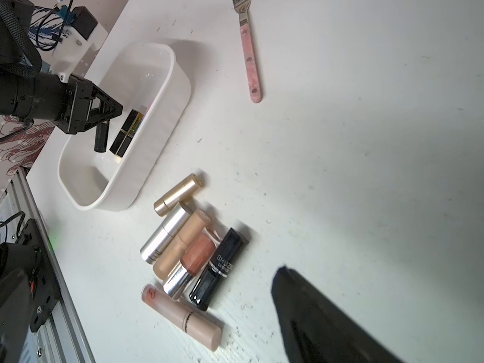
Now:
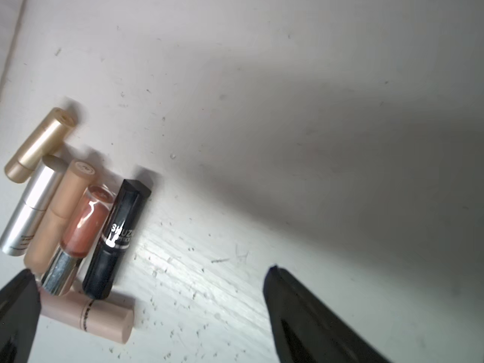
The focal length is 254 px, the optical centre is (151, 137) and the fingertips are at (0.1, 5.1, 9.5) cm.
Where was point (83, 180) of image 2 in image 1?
[203, 222]
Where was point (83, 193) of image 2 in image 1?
[202, 231]
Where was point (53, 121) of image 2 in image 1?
[190, 181]
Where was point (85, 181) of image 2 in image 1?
[204, 223]
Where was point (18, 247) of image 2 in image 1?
[152, 258]
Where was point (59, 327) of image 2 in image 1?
[167, 325]
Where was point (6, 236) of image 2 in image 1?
[145, 247]
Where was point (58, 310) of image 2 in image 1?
[168, 310]
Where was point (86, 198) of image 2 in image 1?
[203, 234]
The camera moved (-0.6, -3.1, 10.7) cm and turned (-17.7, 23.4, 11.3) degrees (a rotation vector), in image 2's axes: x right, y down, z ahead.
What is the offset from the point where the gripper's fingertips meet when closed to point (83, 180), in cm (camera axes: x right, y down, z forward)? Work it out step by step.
In image 1: (203, 222)
Lens distortion: small, but non-square pixels can throw off triangulation
Depth ~ 17.5 cm
Right of the camera ~ -4.7 cm
Down from the camera ~ 2.8 cm
From the fingertips = (right, down, depth) - fingertips = (-4.7, 2.8, 17.5) - (0.1, 5.1, 9.5) = (-4.8, -2.3, 8.0) cm
Between the fingers? no
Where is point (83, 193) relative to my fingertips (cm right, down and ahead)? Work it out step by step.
In image 1: (202, 231)
Lens distortion: small, but non-square pixels can throw off triangulation
Depth ~ 17.5 cm
Right of the camera ~ -4.6 cm
Down from the camera ~ 3.6 cm
From the fingertips = (right, down, depth) - fingertips = (-4.6, 3.6, 17.5) - (0.1, 5.1, 9.5) = (-4.7, -1.5, 8.0) cm
Between the fingers? no
